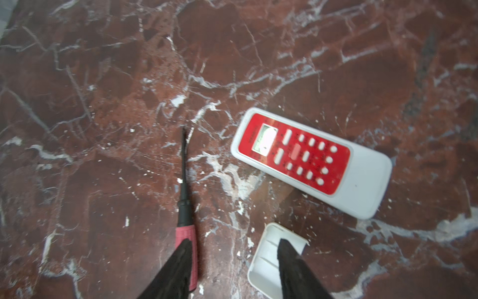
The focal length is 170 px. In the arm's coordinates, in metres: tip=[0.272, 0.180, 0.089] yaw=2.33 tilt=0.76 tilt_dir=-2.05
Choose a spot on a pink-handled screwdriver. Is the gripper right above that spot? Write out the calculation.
Pink-handled screwdriver: at (185, 229)
Going straight down, the gripper lands at: (255, 223)
Offset right in the image ~ -0.068 m
Offset up in the image ~ -0.005 m
Image right, in the arm's axes = (cos(yaw), sin(yaw)) = (cos(2.33), sin(2.33)) = (-0.688, 0.725)
Image up, in the arm's axes = (-sin(yaw), cos(yaw)) = (-0.725, -0.688)
Move = offset right * image right + offset up * image up = -0.068 * (-0.688, 0.725) + (-0.005) * (-0.725, -0.688) = (0.050, -0.046) m
New position = tip + move = (0.272, 0.180) + (0.050, -0.046) = (0.322, 0.134) m
Length of the move = sqrt(0.050**2 + (-0.046)**2) = 0.068 m
Lined up (within 0.02 m)? 0.068 >= 0.02, so no
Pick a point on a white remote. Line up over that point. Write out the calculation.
White remote: at (337, 170)
Going straight down, the gripper lands at: (255, 223)
Offset right in the image ~ 0.075 m
Offset up in the image ~ 0.044 m
Image right, in the arm's axes = (cos(yaw), sin(yaw)) = (cos(2.33), sin(2.33)) = (-0.688, 0.725)
Image up, in the arm's axes = (-sin(yaw), cos(yaw)) = (-0.725, -0.688)
Move = offset right * image right + offset up * image up = 0.075 * (-0.688, 0.725) + 0.044 * (-0.725, -0.688) = (-0.083, 0.024) m
New position = tip + move = (0.272, 0.180) + (-0.083, 0.024) = (0.189, 0.204) m
Length of the move = sqrt((-0.083)**2 + 0.024**2) = 0.086 m
Lined up already (within 0.02 m)? 0.086 >= 0.02, so no
